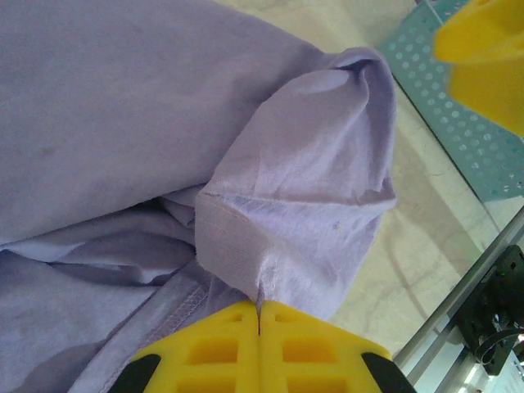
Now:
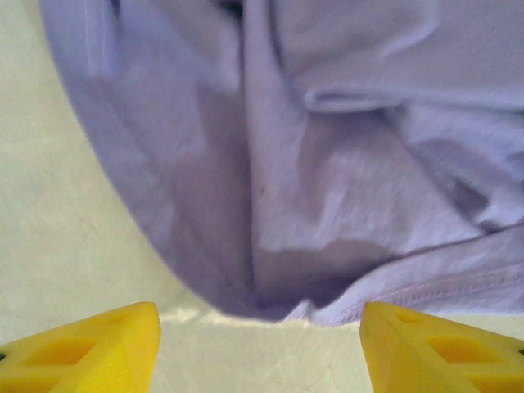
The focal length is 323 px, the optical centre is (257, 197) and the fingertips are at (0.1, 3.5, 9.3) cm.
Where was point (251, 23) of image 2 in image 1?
out of view
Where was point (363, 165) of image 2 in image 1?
[21, 299]
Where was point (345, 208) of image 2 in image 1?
[29, 338]
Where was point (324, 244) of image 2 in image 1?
[24, 377]
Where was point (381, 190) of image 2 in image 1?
[49, 308]
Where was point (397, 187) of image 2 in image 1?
[60, 299]
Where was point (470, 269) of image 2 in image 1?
[163, 318]
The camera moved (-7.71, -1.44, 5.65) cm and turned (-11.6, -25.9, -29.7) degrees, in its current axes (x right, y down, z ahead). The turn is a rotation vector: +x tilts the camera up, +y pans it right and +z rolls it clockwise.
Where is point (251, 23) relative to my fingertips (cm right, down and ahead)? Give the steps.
Same point in image 1: out of view, so can't triangulate
Estimated depth ≈ 12.0 cm
Right of the camera = (x - centre x) * depth / focal length = (251 - 257) * 12.0 / 323 = -0.2 cm
Down from the camera = (y - centre y) * depth / focal length = (23 - 197) * 12.0 / 323 = -6.5 cm
Offset = (right, down, depth) - fingertips = (-0.2, -6.5, 12.0) - (0.1, 3.5, 9.3) = (-0.3, -10.0, 2.7) cm
Would the fingertips close on that exact spot? no
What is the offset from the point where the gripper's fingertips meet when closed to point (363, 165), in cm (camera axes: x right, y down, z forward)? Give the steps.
Same point in image 1: (21, 299)
Lens distortion: small
Corrected for the turn = (21, 299) rotated by (11.6, 25.9, 29.7) degrees = (195, 149)
Disparity in x = 195 - 363 = -168 px
Pixels from centre = 195 - 257 = -62 px
Depth = (focal length * move right - pixels from centre * move ahead) / disparity = (323 * (-7.71) - (-62) * 5.65) / (-168) = (-2490.33 - (-350.3)) / (-168) = -2140.03 / (-168) = 12.7 cm
Right of the camera = (x - centre x) * depth / focal length = (363 - 257) * 12.7 / 323 = 4.2 cm
Down from the camera = (y - centre y) * depth / focal length = (165 - 197) * 12.7 / 323 = -1.3 cm
Offset = (right, down, depth) - fingertips = (4.2, -1.3, 12.7) - (0.1, 3.5, 9.3) = (4.1, -4.8, 3.4) cm
Would the fingertips close on that exact spot? no
